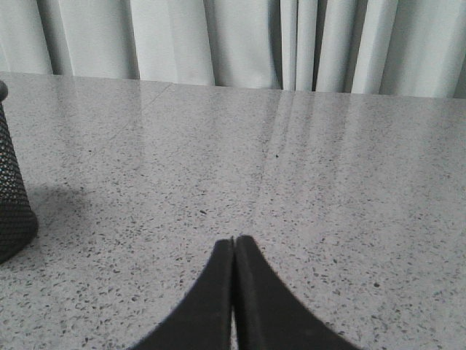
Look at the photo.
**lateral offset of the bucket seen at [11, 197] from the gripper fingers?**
left by 0.136 m

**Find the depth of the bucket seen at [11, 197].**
0.219 m

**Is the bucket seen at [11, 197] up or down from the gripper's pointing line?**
down

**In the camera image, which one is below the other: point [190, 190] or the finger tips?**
the finger tips

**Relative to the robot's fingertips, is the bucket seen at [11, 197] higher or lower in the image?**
higher

